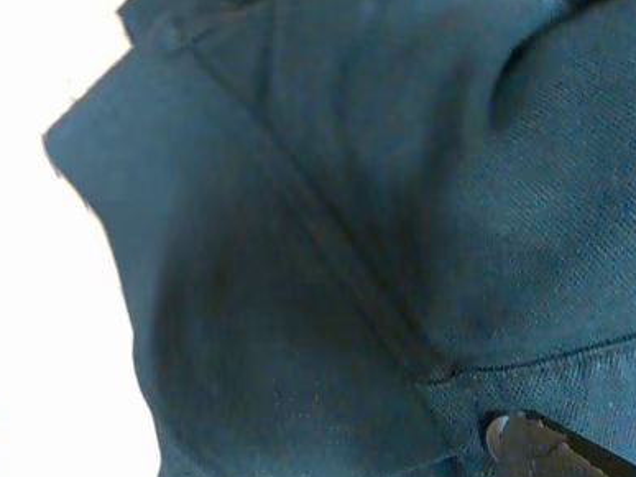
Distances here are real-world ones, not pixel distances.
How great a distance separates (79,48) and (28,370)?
0.565 feet

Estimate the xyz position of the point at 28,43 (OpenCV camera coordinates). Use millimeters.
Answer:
(-151, -102, 262)

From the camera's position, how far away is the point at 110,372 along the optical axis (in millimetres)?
272

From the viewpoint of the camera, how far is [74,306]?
26.8 centimetres

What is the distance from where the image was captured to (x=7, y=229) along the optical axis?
10.32 inches

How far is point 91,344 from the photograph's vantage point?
0.270 meters

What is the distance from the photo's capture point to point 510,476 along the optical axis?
9.8cm

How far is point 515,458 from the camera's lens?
96 millimetres

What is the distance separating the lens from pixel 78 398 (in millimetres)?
269

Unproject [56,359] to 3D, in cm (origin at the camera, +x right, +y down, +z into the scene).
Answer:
(-13.9, 6.4, 26.7)

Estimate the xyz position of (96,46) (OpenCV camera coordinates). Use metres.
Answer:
(-0.116, -0.100, 0.265)

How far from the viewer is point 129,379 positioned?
0.272m

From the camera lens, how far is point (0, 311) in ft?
0.861
